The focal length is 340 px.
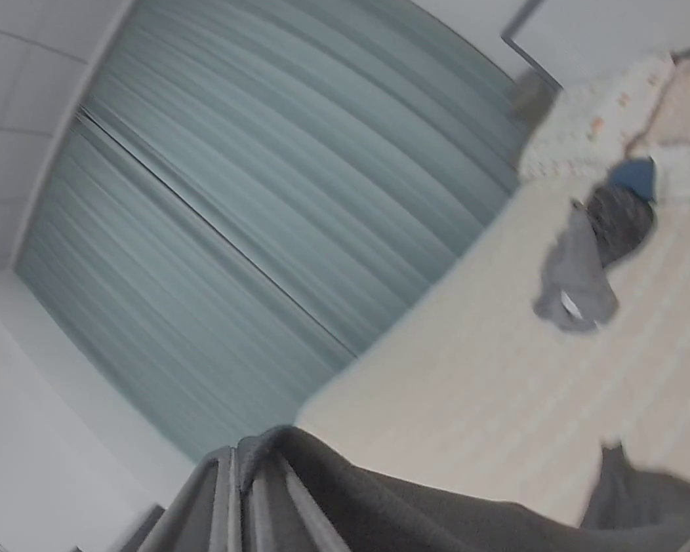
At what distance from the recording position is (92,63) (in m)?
1.633

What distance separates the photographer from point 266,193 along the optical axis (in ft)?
6.000

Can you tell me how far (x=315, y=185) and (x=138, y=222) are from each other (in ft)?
3.895

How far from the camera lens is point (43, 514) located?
1368mm

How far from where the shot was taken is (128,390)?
221.2 centimetres

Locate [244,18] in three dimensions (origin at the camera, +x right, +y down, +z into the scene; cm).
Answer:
(-47.9, -149.8, 161.9)

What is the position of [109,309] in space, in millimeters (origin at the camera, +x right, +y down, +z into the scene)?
(-1699, 255, 2070)

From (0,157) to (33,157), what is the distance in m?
0.279

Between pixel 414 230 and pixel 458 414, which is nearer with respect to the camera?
pixel 458 414

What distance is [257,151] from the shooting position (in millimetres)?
1784

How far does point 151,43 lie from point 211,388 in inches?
93.04

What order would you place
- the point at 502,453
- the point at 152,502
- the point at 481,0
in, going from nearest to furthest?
the point at 502,453, the point at 481,0, the point at 152,502

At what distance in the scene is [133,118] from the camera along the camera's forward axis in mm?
1771

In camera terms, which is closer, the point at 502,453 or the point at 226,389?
the point at 502,453

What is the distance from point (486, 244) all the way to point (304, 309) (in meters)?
1.024

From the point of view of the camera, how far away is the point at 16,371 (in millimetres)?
1779

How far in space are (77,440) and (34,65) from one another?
2.677 metres

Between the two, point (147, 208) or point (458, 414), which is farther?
point (147, 208)

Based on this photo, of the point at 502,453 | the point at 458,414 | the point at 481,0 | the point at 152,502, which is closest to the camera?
the point at 502,453

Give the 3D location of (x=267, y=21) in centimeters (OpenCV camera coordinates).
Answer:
(-34.4, -144.0, 162.1)

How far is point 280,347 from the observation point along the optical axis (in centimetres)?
200.9

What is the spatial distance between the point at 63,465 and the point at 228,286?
6.244 feet

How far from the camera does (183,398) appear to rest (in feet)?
7.096
